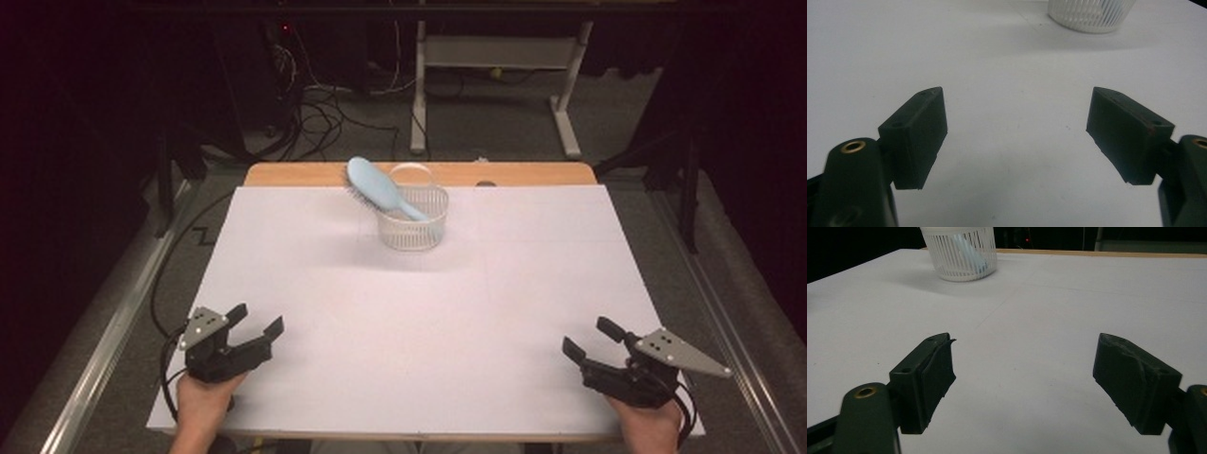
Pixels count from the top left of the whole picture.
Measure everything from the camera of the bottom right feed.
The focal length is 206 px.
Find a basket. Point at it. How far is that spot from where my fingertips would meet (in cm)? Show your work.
Where the fingertips would meet: pixel (1023, 352), depth ≈ 11.2 cm
Basket: pixel (961, 252), depth ≈ 33.1 cm
Ahead = object depth − fingertip depth = 33.1 − 11.2 = 21.9 cm
Right of the fingertips ≈ -8.2 cm
Down from the fingertips ≈ -14.7 cm
Distance = √(ahead² + right² + down²) = √(21.9² + (-8.2)² + (-14.7)²) = 27.6 cm
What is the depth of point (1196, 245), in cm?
117.9
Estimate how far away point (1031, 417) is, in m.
0.15
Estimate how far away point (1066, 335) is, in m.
0.22
